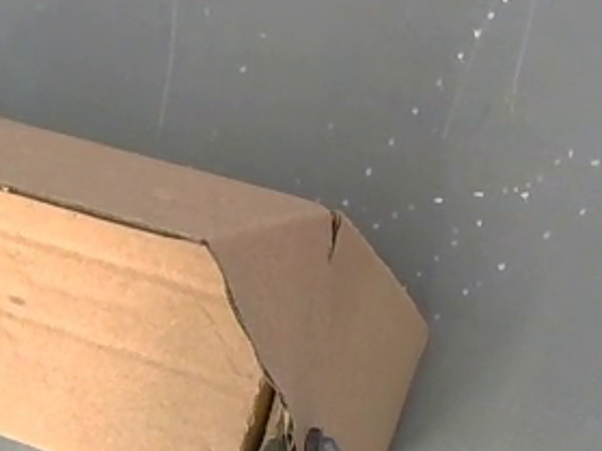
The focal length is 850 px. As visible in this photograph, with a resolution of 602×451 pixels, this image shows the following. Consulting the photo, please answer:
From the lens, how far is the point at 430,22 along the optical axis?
35.3 centimetres

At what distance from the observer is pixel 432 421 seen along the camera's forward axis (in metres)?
0.323

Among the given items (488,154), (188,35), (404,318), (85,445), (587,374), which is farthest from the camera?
(188,35)

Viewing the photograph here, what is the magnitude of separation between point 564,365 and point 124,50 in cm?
23.1

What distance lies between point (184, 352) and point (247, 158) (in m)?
0.216

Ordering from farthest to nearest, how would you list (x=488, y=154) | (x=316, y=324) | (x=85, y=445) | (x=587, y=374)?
(x=488, y=154), (x=587, y=374), (x=316, y=324), (x=85, y=445)

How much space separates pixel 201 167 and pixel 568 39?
0.156 metres

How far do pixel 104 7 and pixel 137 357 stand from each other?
273mm

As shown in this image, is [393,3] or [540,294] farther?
[393,3]

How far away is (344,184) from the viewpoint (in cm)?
35.0

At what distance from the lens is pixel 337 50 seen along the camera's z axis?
36.1 centimetres

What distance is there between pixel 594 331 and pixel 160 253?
211 millimetres

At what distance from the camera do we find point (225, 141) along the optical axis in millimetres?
366

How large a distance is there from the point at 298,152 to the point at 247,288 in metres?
0.207

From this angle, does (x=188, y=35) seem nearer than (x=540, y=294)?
No

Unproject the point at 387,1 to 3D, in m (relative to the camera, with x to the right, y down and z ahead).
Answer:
(0.036, -0.091, 0.360)

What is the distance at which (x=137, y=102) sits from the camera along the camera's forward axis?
38.0cm

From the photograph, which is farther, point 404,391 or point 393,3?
point 393,3

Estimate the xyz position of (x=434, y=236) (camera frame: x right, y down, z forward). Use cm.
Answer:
(5.3, 0.5, 33.6)

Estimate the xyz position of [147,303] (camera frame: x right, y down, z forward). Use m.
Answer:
(-0.028, 0.014, 0.156)

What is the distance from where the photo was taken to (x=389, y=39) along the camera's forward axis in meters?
0.356

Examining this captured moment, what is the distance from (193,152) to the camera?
14.54 inches

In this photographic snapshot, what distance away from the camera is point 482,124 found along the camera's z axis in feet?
1.115
